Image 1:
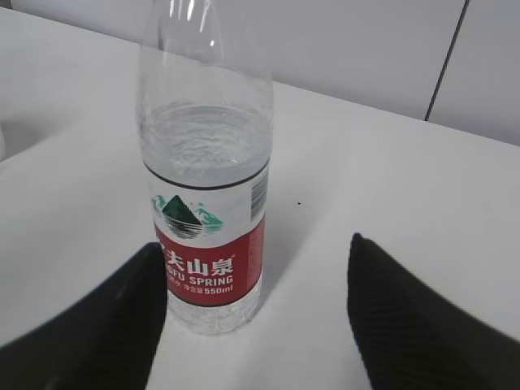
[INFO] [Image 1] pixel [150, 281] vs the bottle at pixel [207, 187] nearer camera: pixel [150, 281]
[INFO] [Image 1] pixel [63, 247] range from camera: 306 mm
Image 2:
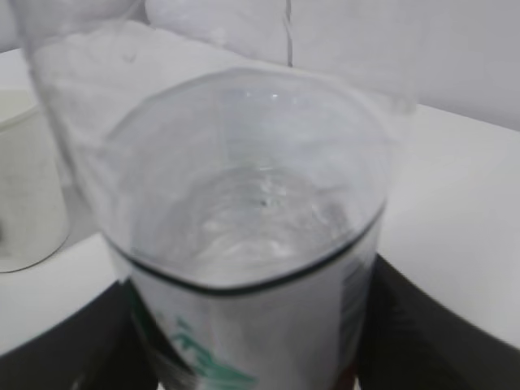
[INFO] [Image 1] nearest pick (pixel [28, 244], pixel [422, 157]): pixel [28, 244]
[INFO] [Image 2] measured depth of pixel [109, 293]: 88 mm
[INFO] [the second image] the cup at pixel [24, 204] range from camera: 232 mm
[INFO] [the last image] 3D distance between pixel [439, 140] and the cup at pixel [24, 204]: 290 mm
